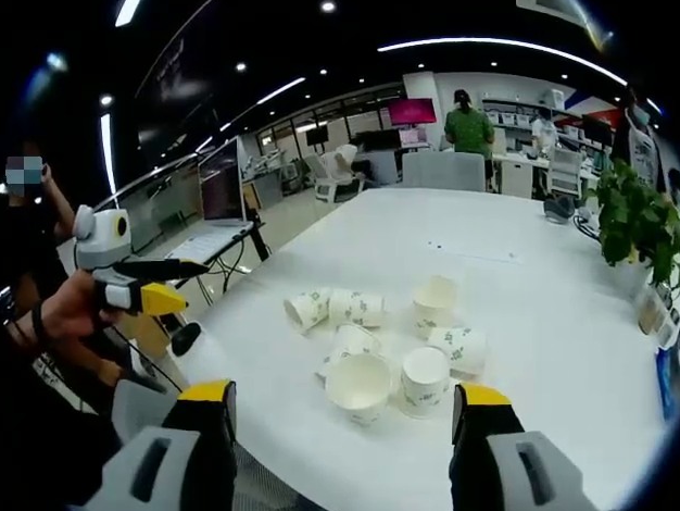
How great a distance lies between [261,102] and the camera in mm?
3788

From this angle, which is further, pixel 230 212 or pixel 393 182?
pixel 393 182

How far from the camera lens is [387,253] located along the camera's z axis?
1.971 feet

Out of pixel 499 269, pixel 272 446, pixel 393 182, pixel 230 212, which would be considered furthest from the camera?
pixel 393 182

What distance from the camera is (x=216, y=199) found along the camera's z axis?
63.2 centimetres

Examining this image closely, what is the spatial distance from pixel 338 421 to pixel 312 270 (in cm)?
41.2

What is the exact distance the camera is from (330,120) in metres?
4.862

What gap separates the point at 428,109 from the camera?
229.3cm

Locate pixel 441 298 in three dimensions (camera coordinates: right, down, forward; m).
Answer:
(0.148, 0.061, 0.304)

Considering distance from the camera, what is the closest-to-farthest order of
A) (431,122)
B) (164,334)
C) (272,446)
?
(272,446) < (164,334) < (431,122)

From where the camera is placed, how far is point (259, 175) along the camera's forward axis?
4.663 metres

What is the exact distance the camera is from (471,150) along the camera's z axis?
5.839 ft

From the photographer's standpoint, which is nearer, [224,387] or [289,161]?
[224,387]

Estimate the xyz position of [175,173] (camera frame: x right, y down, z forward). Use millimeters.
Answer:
(-3968, -2084, 4229)

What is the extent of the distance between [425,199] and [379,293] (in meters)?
0.643

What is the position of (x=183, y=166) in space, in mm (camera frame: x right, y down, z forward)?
(-3840, -2269, 4349)

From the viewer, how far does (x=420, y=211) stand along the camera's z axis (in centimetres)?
82.7

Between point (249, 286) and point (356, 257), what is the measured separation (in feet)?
1.030

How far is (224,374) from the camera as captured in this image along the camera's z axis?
34.8 cm

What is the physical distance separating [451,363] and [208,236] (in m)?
0.695

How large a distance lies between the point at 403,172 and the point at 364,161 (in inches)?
128.97

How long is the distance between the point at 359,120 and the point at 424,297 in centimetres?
548.8

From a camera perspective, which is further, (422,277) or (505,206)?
(505,206)
